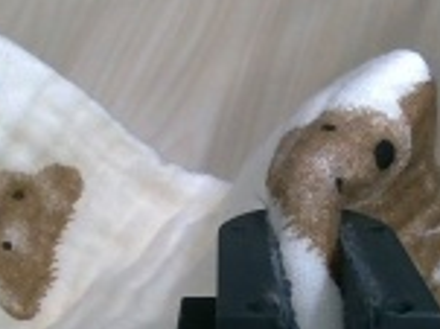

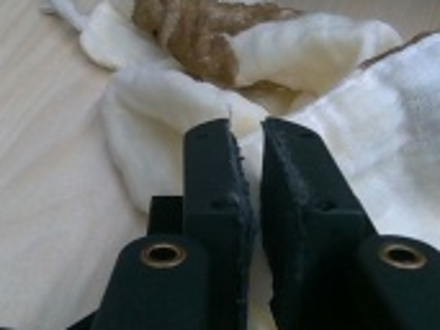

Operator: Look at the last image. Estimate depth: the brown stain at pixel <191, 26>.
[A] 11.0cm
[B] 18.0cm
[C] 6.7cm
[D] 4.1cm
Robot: [B] 18.0cm
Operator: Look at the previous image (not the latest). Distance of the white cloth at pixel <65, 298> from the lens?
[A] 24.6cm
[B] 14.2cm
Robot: [B] 14.2cm
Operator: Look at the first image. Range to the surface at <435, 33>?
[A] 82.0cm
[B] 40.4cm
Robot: [B] 40.4cm
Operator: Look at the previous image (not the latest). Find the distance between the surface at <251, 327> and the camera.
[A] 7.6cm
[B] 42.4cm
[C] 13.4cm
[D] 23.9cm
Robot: [A] 7.6cm
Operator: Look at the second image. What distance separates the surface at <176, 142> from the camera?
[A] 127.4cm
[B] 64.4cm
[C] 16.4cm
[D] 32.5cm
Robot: [C] 16.4cm
